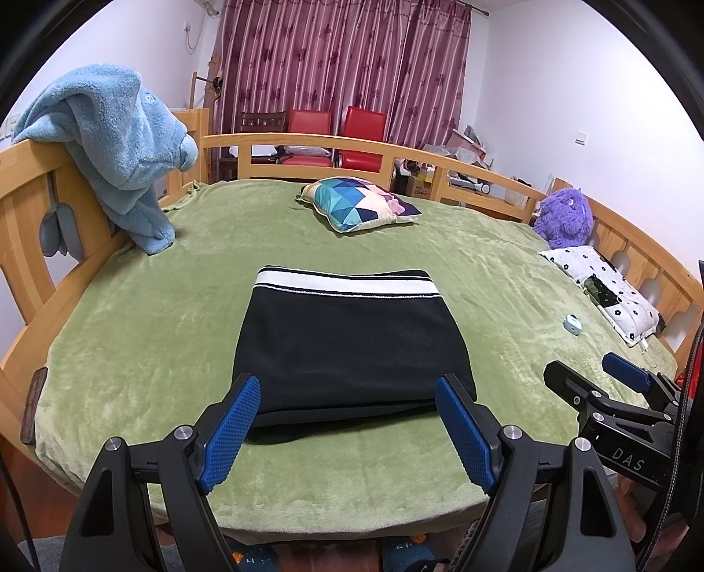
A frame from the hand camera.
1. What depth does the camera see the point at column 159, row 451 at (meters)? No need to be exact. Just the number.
0.06
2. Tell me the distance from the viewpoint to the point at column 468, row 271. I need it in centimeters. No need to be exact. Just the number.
72
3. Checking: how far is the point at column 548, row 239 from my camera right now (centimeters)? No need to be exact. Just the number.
120
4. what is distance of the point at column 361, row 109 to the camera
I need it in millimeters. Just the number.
1863
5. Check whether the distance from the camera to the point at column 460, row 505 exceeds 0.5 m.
No
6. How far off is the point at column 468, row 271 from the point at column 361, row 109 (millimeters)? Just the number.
1956
